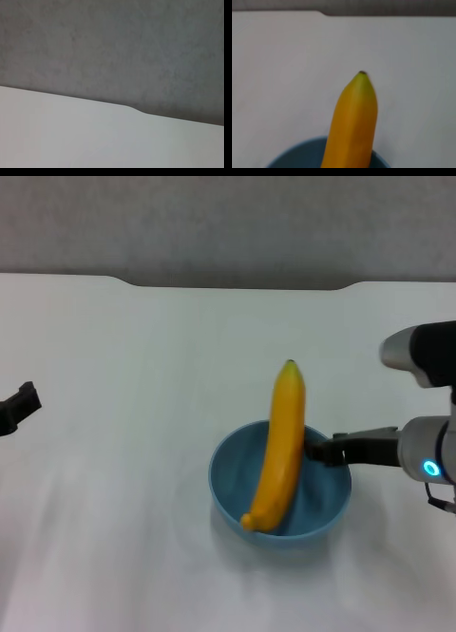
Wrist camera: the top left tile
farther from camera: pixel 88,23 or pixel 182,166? pixel 88,23
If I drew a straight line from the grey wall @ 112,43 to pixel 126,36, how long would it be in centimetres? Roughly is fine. 4
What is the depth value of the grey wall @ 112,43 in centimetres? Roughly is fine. 54
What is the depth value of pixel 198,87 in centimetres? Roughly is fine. 59
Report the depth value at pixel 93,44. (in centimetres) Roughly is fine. 54
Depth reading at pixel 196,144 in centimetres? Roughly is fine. 50
